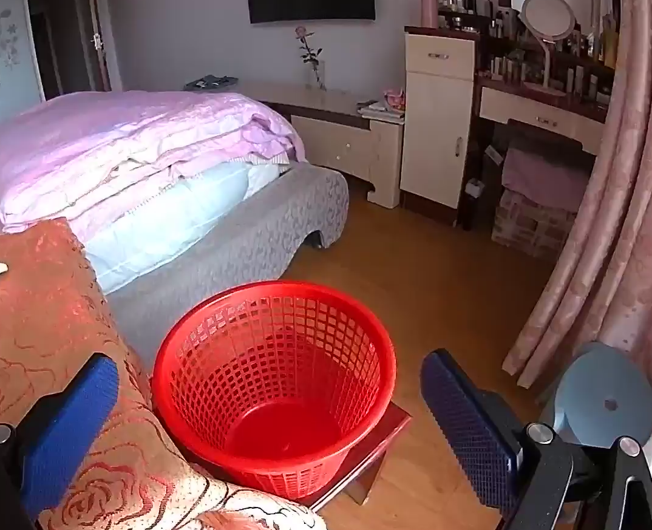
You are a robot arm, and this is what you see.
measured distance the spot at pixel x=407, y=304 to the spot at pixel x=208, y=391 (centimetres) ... 86
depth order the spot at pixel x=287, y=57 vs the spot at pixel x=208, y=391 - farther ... spot at pixel x=287, y=57
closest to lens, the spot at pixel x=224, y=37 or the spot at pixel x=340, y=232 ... spot at pixel x=340, y=232
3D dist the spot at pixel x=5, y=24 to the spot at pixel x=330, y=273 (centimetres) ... 366
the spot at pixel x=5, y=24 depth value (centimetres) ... 188
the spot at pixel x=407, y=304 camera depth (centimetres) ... 115
